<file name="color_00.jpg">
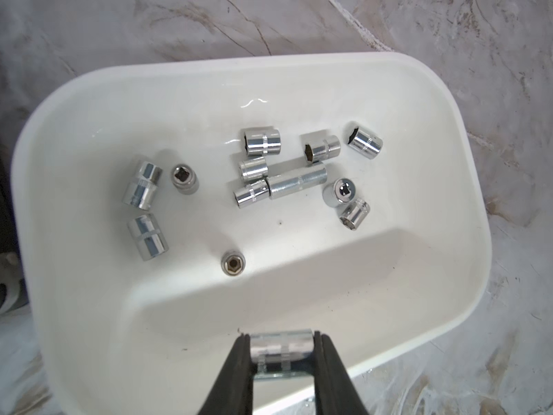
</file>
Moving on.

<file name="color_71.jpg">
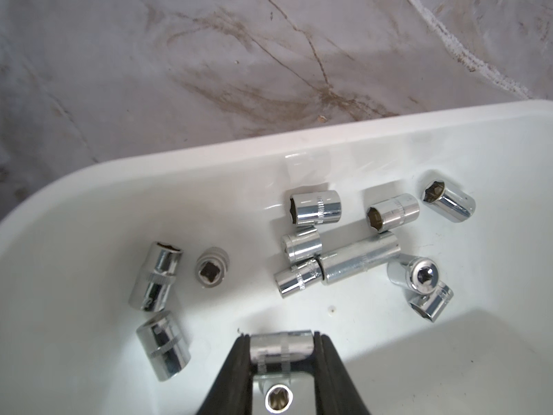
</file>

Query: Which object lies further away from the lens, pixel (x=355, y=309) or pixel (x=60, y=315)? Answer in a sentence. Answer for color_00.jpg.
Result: Pixel (x=355, y=309) is the farther one.
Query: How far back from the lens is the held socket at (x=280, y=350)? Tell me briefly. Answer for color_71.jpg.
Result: Estimated at 81 mm.
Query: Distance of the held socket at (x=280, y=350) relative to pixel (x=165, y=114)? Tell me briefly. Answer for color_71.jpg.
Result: Close to 120 mm.
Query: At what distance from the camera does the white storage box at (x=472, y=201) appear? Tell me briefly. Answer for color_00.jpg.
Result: Maybe 146 mm.
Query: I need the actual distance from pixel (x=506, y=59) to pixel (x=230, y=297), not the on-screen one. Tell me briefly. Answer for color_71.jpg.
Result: roughly 239 mm
